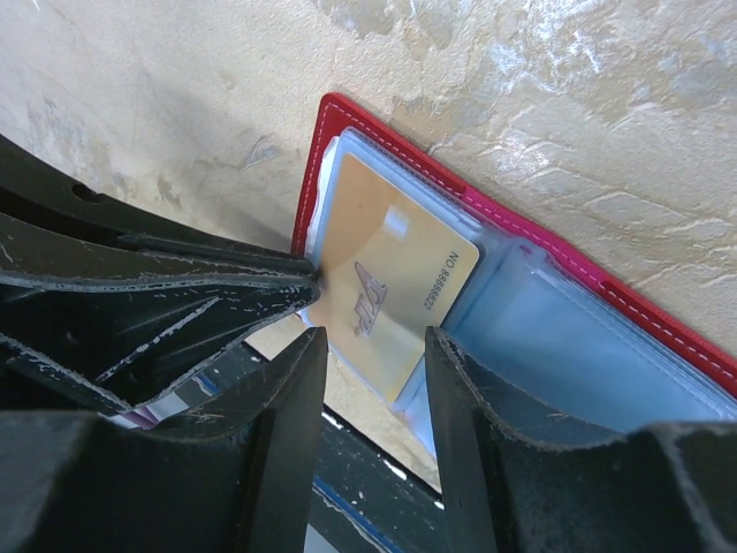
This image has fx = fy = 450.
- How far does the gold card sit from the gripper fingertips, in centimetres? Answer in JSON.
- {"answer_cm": 2.5}
